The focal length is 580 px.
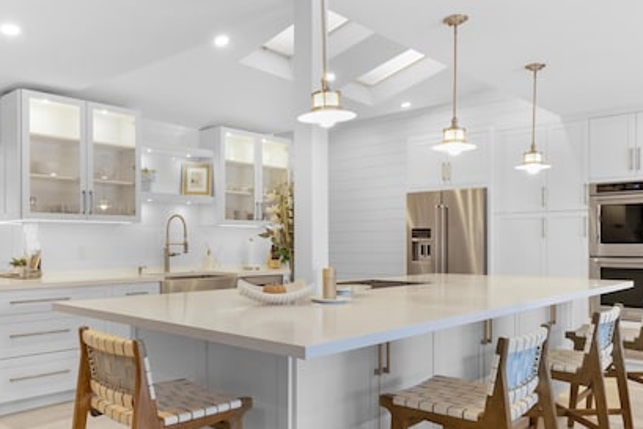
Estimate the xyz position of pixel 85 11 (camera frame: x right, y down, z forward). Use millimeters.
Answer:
(-1291, -1105, 3102)

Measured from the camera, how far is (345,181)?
707cm

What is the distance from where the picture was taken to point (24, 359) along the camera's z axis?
3515 mm

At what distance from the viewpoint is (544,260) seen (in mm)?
5533

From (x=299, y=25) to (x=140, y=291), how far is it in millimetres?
2275

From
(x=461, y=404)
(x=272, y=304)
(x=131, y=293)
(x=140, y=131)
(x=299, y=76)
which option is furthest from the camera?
(x=140, y=131)

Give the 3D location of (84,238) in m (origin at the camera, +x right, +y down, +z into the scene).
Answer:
(-2.19, 0.22, 5.09)

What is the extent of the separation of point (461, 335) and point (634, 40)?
2149 millimetres

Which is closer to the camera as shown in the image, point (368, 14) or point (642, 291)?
point (368, 14)

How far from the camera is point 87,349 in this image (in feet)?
5.88

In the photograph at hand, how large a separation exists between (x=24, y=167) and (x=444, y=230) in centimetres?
394

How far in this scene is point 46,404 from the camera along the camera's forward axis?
3.66 m

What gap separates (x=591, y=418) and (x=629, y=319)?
6.57 feet

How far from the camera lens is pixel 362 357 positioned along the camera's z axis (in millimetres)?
2228

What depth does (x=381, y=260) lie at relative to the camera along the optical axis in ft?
21.9

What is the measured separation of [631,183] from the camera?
521cm

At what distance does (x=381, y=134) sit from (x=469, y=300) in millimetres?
4465

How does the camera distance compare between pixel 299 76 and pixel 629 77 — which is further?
pixel 629 77

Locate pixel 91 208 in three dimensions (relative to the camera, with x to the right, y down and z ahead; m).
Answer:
(-1.98, -0.05, 4.78)

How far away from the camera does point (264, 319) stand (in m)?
1.88

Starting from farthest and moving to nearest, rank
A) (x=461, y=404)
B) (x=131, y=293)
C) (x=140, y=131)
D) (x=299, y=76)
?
(x=140, y=131), (x=131, y=293), (x=299, y=76), (x=461, y=404)

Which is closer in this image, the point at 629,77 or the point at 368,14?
the point at 368,14

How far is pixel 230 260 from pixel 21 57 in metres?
3.28
